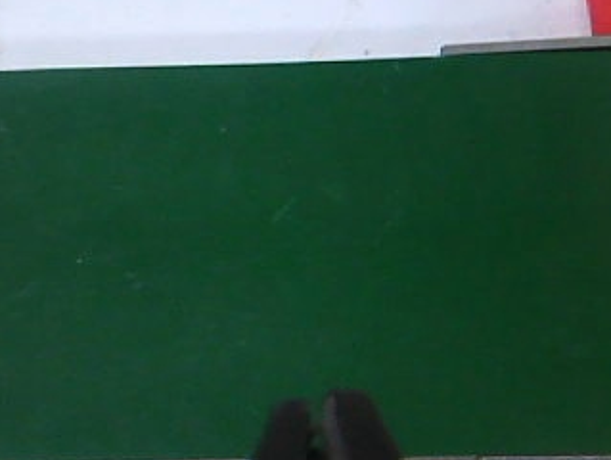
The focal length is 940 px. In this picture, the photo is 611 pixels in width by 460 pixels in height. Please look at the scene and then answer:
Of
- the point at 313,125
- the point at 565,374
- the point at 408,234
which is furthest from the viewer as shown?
the point at 313,125

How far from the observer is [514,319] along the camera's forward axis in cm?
29.9

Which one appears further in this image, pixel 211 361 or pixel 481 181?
pixel 481 181

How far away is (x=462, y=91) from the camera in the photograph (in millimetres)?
339

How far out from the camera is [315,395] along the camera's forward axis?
29.1cm

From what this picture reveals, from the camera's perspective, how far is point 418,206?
12.58 inches

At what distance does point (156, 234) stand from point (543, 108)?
14.3 centimetres

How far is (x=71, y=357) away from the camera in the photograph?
302 millimetres

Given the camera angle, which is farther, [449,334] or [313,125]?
[313,125]

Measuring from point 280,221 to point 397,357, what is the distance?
62 mm

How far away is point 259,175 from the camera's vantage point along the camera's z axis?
329 millimetres

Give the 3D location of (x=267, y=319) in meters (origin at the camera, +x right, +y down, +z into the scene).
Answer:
(-0.012, 0.029, 0.304)

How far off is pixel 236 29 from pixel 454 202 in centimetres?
17.6

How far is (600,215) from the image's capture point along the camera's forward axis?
313 millimetres

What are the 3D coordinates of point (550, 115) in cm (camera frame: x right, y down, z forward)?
(8.7, -4.0, 33.2)

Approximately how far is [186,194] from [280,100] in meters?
0.05

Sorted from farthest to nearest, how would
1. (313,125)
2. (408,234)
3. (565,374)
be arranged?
1. (313,125)
2. (408,234)
3. (565,374)

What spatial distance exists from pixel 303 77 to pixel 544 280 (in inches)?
4.50

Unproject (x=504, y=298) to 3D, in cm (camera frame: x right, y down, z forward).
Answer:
(6.4, 2.2, 30.2)

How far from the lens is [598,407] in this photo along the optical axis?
0.930 feet

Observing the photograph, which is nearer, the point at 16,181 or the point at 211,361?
the point at 211,361

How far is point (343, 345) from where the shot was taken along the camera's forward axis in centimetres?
29.8

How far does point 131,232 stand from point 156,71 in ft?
0.22
